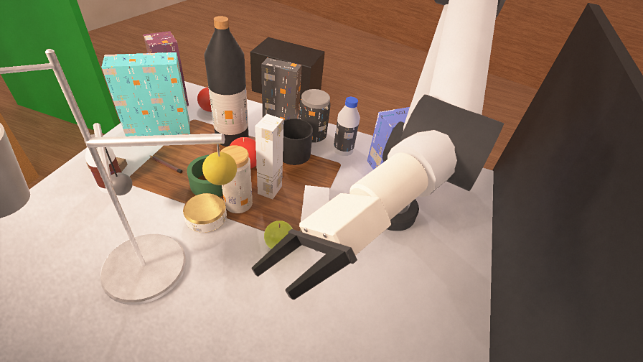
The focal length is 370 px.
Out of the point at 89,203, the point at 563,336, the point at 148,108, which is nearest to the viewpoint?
the point at 563,336

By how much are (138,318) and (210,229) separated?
20.4 cm

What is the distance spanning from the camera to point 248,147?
85.4 cm

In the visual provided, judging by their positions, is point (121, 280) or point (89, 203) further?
point (89, 203)

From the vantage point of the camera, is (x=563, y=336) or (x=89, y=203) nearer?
(x=563, y=336)

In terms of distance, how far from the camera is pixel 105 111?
2214 mm

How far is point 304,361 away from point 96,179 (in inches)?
22.59

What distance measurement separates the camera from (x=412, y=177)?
367 mm

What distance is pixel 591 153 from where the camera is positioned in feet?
1.667

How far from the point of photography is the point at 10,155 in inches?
16.25

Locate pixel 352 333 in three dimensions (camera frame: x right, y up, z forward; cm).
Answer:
(5.4, -26.5, 63.7)

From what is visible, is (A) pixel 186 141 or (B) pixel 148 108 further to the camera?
(B) pixel 148 108

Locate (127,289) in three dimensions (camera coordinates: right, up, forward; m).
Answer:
(-0.339, -0.190, 0.640)

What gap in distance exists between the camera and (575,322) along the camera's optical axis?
42.2cm

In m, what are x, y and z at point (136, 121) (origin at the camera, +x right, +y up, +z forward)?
(-0.459, 0.147, 0.910)

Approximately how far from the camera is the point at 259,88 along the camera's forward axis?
2.853 metres

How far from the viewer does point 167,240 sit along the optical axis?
2.363 feet

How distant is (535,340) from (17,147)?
235.0cm

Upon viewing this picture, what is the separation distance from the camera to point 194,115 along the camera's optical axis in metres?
1.042

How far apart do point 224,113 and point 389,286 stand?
54.6 cm

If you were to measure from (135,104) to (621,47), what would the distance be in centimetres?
95.3

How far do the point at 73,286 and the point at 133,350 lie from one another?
175mm

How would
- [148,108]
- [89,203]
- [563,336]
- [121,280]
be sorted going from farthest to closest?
[148,108] → [89,203] → [121,280] → [563,336]
